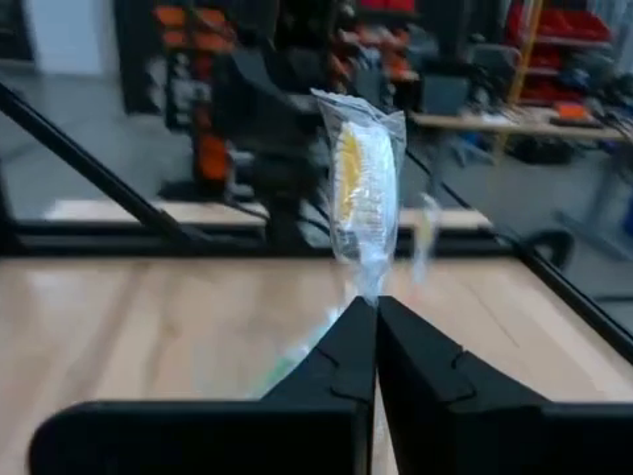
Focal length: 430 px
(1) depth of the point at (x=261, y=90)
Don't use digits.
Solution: Twenty-six centimetres.
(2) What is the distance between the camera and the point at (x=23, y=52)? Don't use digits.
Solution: Four hundred seventy-six centimetres.
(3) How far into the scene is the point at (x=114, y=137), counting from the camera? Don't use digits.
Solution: Three hundred sixty-seven centimetres.
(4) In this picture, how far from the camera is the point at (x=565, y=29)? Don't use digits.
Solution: Four hundred thirty-three centimetres.
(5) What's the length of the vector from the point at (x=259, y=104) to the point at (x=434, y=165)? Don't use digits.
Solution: Two hundred thirty-seven centimetres.
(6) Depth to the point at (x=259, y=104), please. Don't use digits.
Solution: Twenty-seven centimetres.
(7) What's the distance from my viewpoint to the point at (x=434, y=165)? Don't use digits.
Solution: Two hundred forty-nine centimetres.
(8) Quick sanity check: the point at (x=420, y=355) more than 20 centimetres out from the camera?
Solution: No.
